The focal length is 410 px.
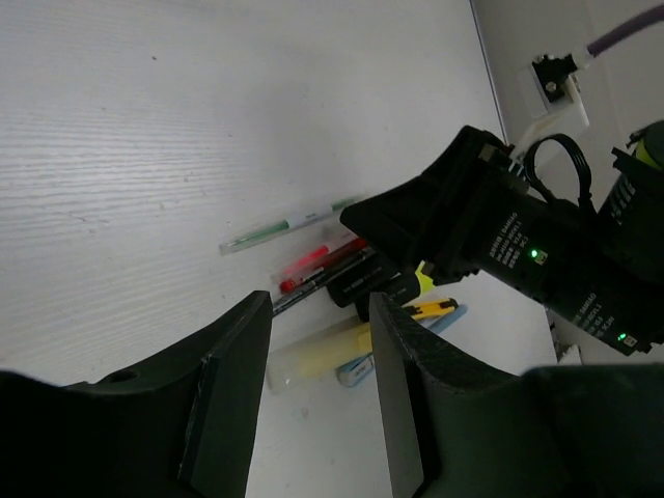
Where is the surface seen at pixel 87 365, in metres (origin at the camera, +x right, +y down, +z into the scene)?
(-0.129, 0.058, 0.210)

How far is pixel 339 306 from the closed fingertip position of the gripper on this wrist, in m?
0.181

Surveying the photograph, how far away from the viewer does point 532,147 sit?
239 millimetres

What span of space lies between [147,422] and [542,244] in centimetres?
22.9

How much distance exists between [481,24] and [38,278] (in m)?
0.685

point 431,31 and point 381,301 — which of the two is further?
point 431,31

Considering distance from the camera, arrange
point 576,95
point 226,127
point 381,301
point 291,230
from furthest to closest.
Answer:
point 291,230
point 226,127
point 576,95
point 381,301

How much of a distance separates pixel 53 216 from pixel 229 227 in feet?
0.332

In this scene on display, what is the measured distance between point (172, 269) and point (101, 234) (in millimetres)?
44

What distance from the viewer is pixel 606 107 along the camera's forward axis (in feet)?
1.890

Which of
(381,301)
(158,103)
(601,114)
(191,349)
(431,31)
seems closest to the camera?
(191,349)

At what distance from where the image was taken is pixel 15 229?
198mm

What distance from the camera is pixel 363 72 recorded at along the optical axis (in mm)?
402

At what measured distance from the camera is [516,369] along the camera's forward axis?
527mm

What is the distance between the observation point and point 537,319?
0.601 meters

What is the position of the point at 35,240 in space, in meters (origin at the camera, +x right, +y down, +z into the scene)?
(-0.151, -0.007, 0.202)

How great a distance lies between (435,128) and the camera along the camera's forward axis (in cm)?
48.0

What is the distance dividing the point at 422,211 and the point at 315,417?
0.171 metres

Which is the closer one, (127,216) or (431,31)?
(127,216)

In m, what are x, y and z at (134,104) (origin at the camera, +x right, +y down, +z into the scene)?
(-0.122, -0.092, 0.246)

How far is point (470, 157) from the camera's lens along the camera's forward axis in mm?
237

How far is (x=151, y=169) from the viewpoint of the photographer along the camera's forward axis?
24.7 cm

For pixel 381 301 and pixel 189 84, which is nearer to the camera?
pixel 381 301

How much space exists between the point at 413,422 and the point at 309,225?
265 mm

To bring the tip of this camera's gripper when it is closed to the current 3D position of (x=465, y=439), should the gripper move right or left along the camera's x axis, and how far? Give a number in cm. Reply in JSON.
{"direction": "right", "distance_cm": 2.3}

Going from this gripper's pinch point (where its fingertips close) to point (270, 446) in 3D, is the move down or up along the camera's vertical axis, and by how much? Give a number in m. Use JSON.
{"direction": "down", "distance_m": 0.114}

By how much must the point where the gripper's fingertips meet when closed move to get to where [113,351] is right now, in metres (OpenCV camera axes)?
(-0.114, 0.036, 0.069)
